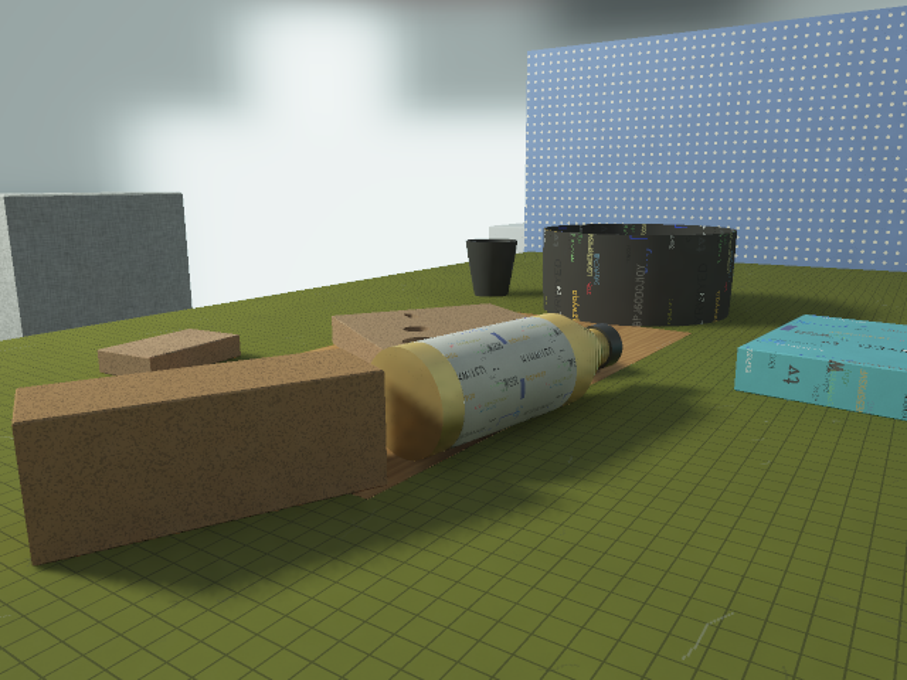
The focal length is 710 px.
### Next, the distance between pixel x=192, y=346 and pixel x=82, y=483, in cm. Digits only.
28

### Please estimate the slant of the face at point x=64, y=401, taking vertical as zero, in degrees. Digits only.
90

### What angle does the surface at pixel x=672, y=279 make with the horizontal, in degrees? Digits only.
89

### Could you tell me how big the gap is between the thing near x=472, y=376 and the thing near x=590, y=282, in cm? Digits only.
21

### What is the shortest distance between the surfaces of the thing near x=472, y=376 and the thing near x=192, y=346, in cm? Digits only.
21

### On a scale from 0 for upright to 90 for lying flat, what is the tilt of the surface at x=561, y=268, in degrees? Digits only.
1

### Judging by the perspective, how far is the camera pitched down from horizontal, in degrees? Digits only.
12

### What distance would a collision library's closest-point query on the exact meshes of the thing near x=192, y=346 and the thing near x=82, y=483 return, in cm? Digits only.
20

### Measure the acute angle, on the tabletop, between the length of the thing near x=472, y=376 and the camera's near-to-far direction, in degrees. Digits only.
44

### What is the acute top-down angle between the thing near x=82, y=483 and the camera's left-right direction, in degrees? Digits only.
30

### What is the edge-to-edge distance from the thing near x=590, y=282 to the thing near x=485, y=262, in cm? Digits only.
6

